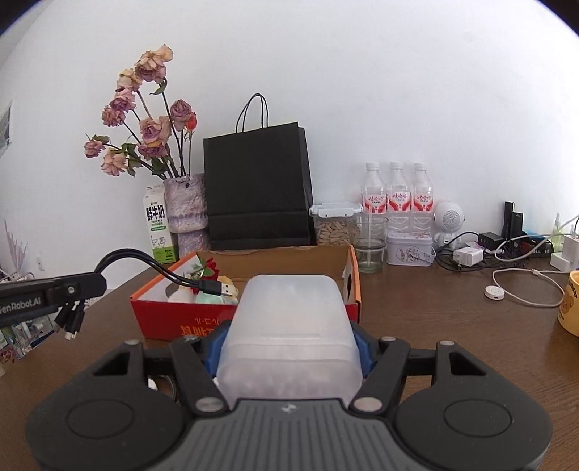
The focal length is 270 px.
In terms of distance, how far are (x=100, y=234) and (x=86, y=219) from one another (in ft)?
0.382

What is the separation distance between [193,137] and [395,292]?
2.233 ft

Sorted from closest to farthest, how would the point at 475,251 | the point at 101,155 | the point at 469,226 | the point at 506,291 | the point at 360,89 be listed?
1. the point at 506,291
2. the point at 475,251
3. the point at 360,89
4. the point at 469,226
5. the point at 101,155

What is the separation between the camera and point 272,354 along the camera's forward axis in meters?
0.094

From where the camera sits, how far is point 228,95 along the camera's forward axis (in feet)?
2.098

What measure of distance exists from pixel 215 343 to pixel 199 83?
814mm

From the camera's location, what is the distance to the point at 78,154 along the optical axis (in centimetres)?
80.2

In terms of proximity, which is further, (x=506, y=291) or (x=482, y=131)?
(x=482, y=131)

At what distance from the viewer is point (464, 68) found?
0.474 meters

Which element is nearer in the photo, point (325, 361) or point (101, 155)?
point (325, 361)

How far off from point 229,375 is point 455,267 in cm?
58.3

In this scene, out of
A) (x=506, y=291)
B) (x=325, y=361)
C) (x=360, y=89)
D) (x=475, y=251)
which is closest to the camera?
(x=325, y=361)

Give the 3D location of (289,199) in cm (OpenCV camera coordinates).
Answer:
(-0.2, -13.8, 59.4)

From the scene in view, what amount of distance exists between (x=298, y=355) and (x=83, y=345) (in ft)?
1.515

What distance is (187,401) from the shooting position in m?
0.057

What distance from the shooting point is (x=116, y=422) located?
0.042m

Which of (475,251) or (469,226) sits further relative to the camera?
(469,226)

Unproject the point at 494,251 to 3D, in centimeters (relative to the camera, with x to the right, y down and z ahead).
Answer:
(53.2, -2.7, 55.4)

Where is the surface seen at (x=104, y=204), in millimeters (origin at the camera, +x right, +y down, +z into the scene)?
(-724, -222, 849)

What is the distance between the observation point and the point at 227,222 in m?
0.651

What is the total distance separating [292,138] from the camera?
1.781 ft

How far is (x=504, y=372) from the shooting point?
0.730 ft

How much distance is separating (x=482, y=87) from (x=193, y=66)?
846mm
